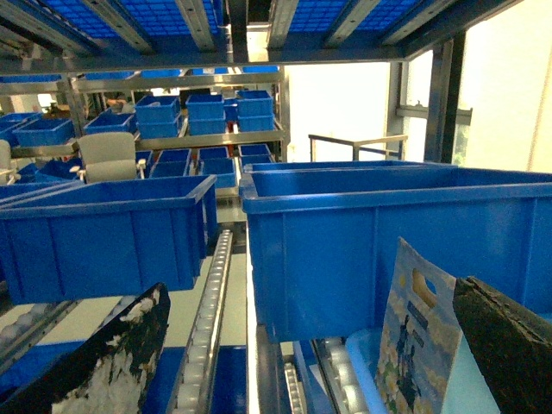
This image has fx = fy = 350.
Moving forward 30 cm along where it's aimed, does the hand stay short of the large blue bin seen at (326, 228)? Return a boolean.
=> false
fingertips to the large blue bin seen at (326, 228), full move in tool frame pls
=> In the gripper's frame, the offset from the fingertips to the large blue bin seen at (326, 228) is 3.8 cm right, 13.0 cm down and 23.5 cm forward.
